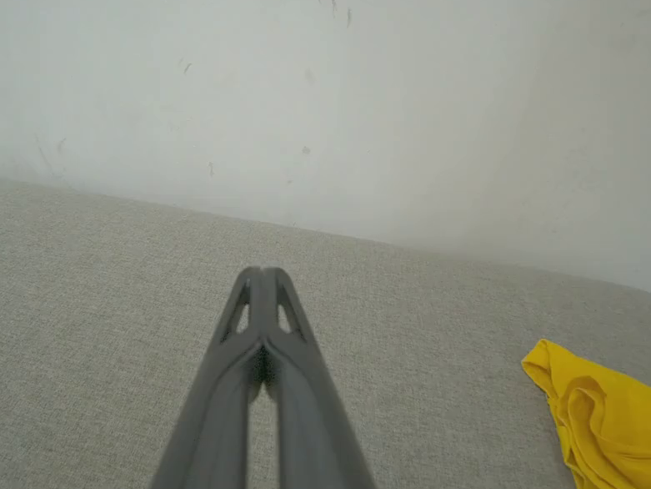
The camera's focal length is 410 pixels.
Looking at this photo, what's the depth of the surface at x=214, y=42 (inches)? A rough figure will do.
18 in
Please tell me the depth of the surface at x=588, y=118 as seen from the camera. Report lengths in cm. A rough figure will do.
47 cm
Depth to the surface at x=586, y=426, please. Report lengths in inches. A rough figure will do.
10 in
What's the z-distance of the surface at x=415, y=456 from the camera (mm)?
236 mm
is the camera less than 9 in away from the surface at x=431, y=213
nope
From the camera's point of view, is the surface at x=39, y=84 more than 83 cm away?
nope
